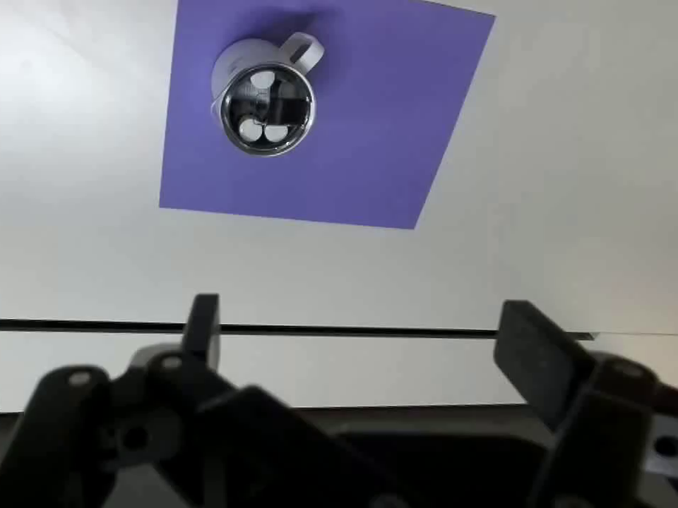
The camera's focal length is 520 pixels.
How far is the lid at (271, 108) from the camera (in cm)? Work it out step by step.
Actual size ≈ 8.2 cm
Opposite edges: (223, 124), (312, 95)
Size in pixels = sqrt((312 - 223)^2 + (124 - 95)^2) = 94 px
Depth = focal length * actual size / size in pixels = 520 * 8.2 / 94 = 45.4 cm
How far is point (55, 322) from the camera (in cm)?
67.3
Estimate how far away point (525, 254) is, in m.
0.740
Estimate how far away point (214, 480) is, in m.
0.098
